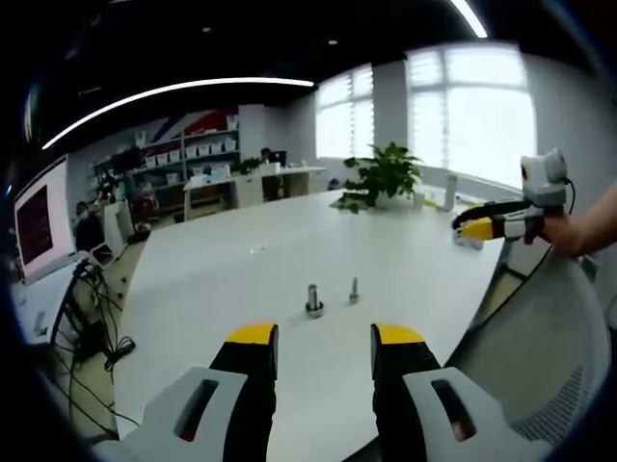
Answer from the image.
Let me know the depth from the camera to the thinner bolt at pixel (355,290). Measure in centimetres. 40.5 cm
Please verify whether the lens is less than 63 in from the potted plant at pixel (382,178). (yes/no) Yes
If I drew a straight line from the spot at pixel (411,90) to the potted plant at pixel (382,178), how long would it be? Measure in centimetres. 231.7 cm
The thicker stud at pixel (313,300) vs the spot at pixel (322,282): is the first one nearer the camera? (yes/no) Yes
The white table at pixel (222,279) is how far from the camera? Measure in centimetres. 49.0 cm
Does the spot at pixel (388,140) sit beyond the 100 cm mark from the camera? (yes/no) Yes
